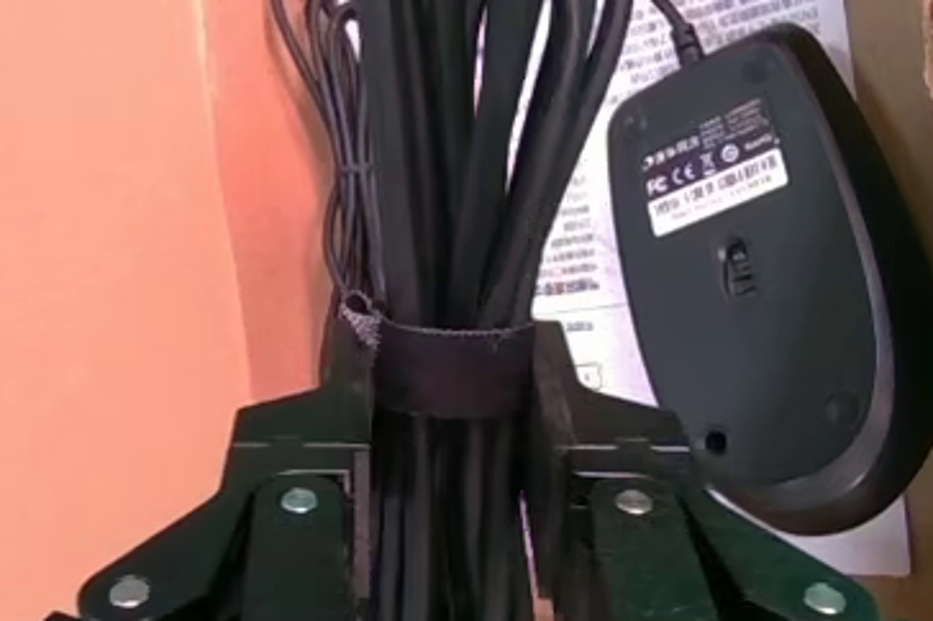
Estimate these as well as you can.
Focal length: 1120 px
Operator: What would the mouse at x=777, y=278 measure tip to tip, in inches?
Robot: Approximately 4.0 in
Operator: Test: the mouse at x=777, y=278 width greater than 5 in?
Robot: No
